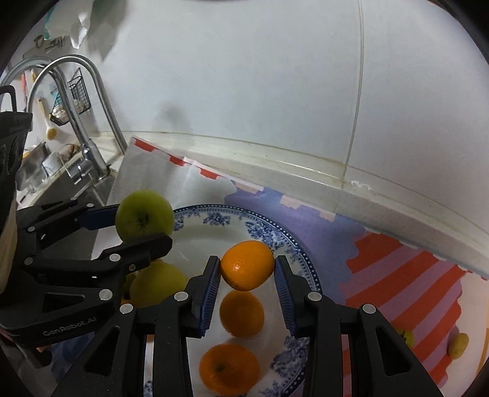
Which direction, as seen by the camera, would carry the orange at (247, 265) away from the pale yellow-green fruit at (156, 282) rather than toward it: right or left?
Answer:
right
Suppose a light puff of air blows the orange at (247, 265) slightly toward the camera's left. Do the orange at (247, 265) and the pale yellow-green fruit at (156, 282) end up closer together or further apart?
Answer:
closer together
